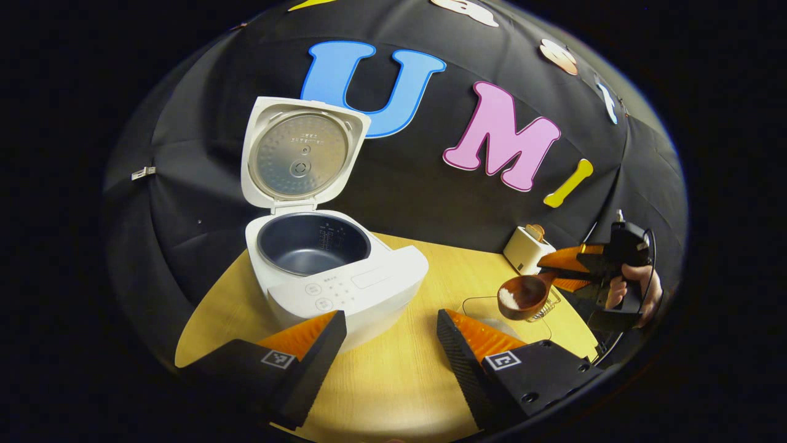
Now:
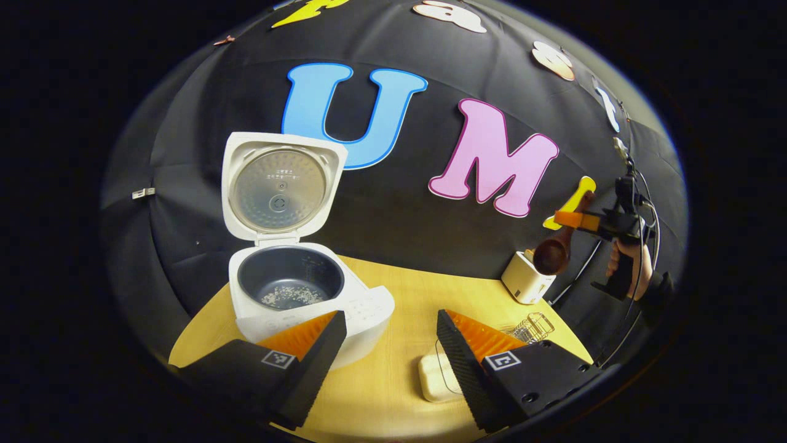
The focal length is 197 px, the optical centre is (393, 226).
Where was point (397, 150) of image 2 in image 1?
[415, 122]
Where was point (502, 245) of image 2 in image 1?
[505, 218]
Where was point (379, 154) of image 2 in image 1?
[398, 124]
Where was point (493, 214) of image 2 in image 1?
[500, 187]
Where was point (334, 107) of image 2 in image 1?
[355, 81]
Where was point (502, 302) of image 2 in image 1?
[505, 276]
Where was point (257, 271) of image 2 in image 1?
[276, 238]
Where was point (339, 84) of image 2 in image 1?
[362, 60]
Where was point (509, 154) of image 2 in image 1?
[516, 132]
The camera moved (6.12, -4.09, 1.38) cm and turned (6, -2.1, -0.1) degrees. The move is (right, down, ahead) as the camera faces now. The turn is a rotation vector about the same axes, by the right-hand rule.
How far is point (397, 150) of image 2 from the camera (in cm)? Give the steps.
Same point in image 1: (415, 122)
Lens distortion: too large to triangulate
Depth by eye ≈ 42.7 cm
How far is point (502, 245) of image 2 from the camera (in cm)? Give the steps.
Same point in image 1: (505, 218)
Lens distortion: too large to triangulate
Depth by eye ≈ 61.8 cm
